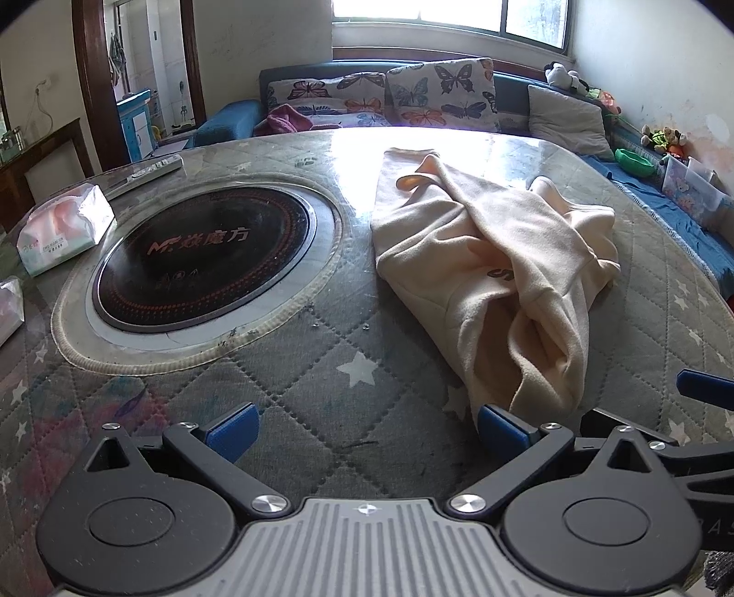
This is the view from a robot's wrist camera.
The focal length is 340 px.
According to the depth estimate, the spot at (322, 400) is 0.176 meters from the camera.
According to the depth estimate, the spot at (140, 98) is 2.035 meters from the camera.
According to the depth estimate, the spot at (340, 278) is 0.244 meters from the camera.
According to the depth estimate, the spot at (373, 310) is 0.222 meters from the camera.
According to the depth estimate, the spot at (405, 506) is 0.062 meters from the camera.
